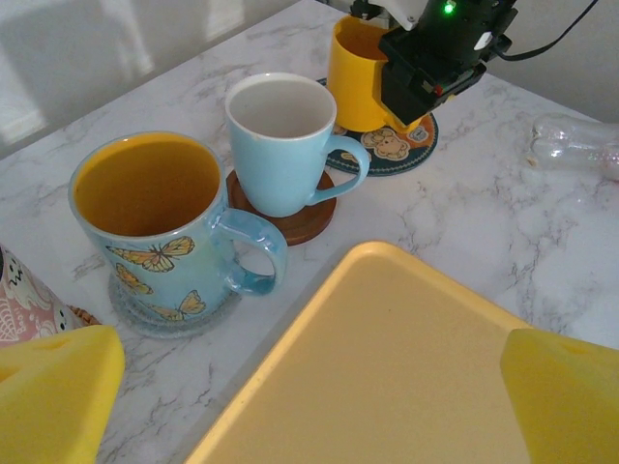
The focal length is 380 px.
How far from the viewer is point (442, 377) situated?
0.921 feet

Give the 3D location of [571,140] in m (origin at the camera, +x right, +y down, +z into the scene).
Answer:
(0.279, -0.095, 0.398)

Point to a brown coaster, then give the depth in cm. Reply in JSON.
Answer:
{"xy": [303, 220], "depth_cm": 35.0}

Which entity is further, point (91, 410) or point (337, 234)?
point (337, 234)

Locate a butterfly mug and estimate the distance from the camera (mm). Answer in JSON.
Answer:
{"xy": [155, 222], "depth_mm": 288}

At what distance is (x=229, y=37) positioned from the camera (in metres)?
0.564

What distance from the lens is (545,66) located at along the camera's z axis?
1.770ft

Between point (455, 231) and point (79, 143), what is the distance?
1.297ft

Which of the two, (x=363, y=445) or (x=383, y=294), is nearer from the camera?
(x=363, y=445)

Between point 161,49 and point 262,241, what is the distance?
1.254 ft

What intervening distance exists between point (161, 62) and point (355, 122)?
0.272 m

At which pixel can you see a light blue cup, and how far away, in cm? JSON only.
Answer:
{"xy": [281, 145], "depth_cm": 26.0}

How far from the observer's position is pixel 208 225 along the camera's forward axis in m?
0.212

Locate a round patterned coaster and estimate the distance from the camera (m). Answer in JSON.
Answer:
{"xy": [397, 151], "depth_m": 0.425}

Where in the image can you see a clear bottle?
(575, 145)

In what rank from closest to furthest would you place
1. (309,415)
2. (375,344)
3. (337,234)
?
(309,415)
(375,344)
(337,234)

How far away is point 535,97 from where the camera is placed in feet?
1.700

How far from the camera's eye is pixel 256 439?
0.248m

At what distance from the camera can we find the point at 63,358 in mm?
75

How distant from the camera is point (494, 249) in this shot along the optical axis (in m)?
0.359

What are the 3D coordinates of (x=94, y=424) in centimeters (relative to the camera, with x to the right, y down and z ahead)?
(-4.9, 4.4, 8.6)

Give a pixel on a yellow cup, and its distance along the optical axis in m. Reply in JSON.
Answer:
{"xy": [356, 72], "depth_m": 0.359}

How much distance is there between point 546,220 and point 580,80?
283mm
